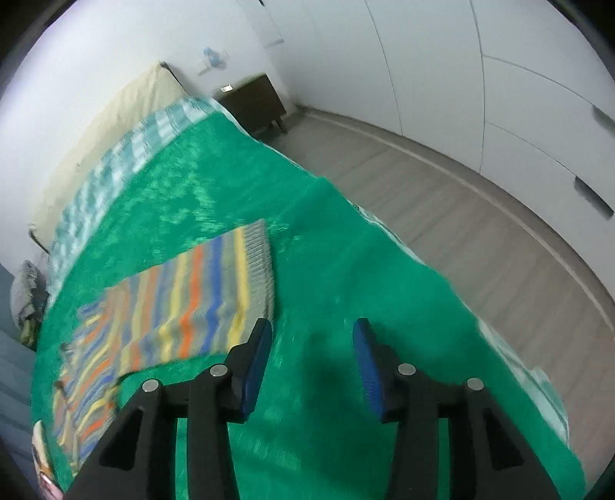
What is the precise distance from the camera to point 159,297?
0.20 meters

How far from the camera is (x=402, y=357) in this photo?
113 mm

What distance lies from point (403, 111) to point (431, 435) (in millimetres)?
957

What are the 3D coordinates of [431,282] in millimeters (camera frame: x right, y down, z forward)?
(71, 11, 128)

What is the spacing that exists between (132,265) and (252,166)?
23.5cm

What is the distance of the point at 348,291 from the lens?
0.14 metres

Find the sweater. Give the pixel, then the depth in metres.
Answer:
[185,308], 0.181 metres

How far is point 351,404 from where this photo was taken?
11.0 cm

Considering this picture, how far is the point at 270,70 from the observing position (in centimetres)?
123.3

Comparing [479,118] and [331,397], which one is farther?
[479,118]

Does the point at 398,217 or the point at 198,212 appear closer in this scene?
the point at 198,212

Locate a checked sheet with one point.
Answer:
[115,169]

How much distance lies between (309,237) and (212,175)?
0.22m

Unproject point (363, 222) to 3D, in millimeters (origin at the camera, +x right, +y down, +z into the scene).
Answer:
(37, -30, 164)

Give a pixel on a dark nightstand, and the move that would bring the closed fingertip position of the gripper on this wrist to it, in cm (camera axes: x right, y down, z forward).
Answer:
(254, 104), offset (-33.2, -96.3, 98.5)

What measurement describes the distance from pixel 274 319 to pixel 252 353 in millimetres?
66

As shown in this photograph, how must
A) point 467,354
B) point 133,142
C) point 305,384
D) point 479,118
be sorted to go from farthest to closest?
point 133,142 > point 479,118 > point 305,384 > point 467,354

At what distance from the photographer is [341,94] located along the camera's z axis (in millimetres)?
934

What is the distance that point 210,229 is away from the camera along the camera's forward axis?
0.757 ft

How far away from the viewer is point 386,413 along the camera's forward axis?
6.2cm
